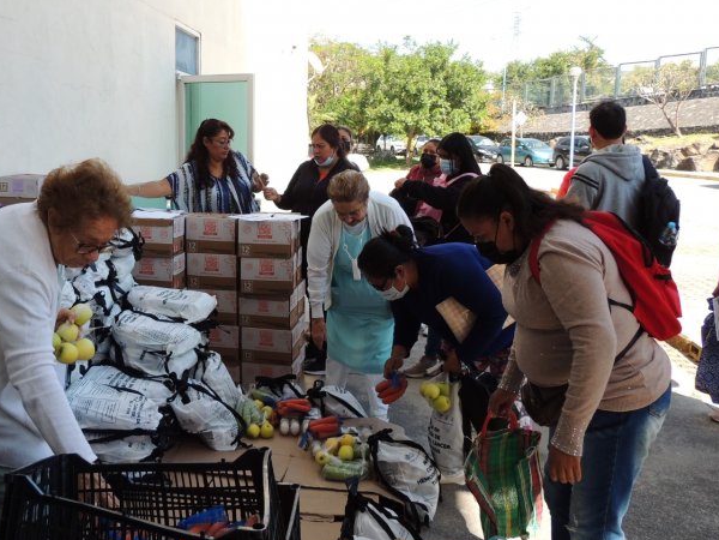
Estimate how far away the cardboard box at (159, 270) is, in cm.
430.9
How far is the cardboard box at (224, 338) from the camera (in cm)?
448.0
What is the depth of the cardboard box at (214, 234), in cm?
441.8
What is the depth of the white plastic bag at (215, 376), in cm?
346.1
